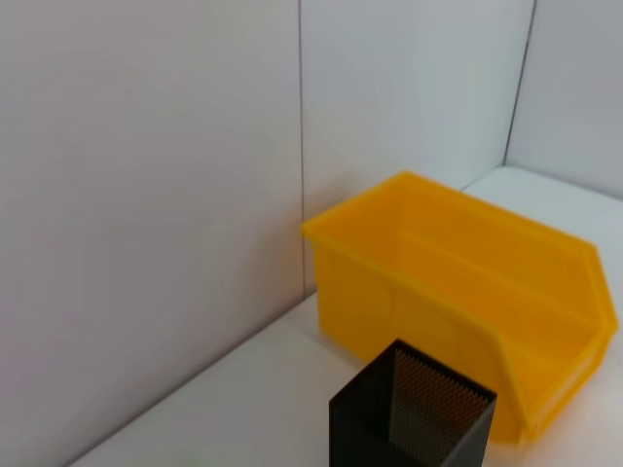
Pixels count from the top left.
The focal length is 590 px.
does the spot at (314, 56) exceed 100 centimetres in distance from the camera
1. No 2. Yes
1

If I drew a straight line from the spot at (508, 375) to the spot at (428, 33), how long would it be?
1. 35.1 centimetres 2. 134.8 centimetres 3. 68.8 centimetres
1

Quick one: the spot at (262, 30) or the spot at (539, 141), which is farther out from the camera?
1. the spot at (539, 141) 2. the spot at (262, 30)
1

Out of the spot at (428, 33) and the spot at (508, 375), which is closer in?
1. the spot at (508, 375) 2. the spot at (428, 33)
1

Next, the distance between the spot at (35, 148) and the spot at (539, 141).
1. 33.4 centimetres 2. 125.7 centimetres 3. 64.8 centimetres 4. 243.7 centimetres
3

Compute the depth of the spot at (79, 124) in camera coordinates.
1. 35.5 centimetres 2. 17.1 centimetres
1

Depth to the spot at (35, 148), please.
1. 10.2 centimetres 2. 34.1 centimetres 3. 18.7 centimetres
2

